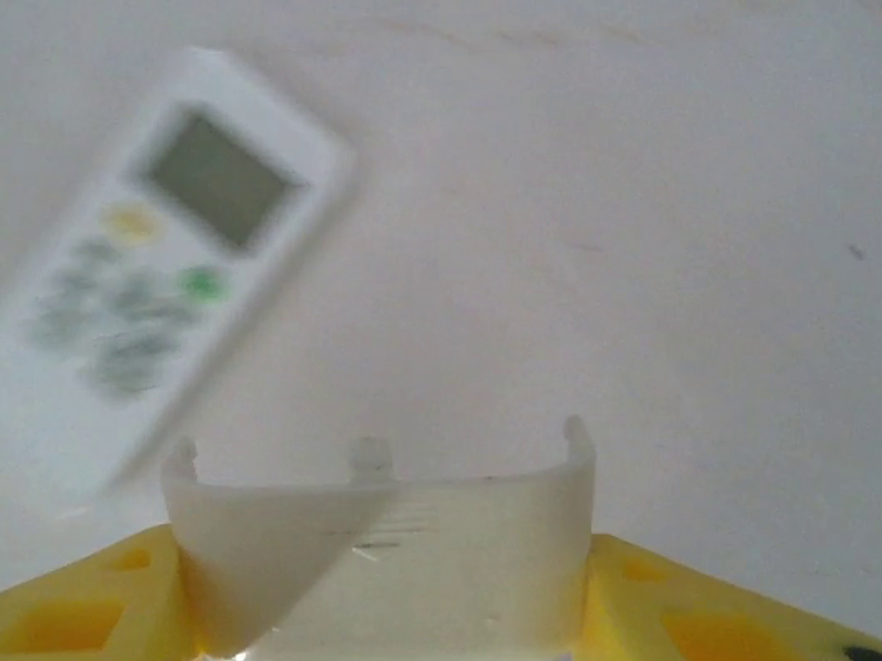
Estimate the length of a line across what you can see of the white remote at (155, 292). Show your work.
True span ≈ 5.6 cm
Endpoints: (62, 222), (222, 343)
Span in pixels = √((222 − 62)² + (343 − 222)²) = 201 px
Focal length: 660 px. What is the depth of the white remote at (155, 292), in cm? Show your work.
Distance = focal length × true span / span in pixels = 660 × 5.6 / 201 = 18.4 cm
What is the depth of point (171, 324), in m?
0.183
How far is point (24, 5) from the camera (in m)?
0.191
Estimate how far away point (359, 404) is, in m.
0.200
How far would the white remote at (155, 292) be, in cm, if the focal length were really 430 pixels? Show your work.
Distance = focal length × true span / span in pixels = 430 × 5.6 / 201 = 12.0 cm
